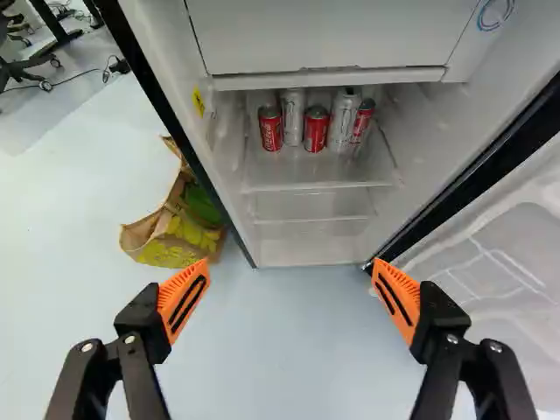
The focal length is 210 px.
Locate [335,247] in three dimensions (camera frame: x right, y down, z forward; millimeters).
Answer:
(189, 113, 843)

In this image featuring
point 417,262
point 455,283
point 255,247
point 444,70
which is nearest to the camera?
point 444,70

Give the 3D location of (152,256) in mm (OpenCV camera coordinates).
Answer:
(-432, 119, 659)

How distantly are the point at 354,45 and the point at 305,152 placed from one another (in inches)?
15.86

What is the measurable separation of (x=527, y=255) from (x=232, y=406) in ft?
2.57

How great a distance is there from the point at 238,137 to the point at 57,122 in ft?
5.39

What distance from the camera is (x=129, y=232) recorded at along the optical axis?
587 millimetres

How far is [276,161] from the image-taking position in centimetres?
65.8

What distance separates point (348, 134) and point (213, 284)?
68.8 cm

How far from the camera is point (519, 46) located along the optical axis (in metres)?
0.23

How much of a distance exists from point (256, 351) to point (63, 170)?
4.466 ft

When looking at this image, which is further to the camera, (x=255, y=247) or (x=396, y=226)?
(x=255, y=247)

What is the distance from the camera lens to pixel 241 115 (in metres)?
0.52

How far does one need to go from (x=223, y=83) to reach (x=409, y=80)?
27.4 centimetres

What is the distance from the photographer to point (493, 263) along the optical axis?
1.008 feet

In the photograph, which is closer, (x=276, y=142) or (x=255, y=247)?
(x=276, y=142)

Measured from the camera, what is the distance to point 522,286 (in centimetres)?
29.0

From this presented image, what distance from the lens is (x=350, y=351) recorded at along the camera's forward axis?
2.220ft

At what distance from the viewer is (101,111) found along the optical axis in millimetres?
1323

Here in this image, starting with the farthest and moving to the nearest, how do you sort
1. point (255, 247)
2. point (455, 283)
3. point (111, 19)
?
point (255, 247)
point (455, 283)
point (111, 19)

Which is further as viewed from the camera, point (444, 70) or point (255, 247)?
point (255, 247)

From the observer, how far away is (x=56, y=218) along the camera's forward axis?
3.070ft

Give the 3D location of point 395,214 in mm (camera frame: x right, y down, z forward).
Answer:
(283, -12, 551)
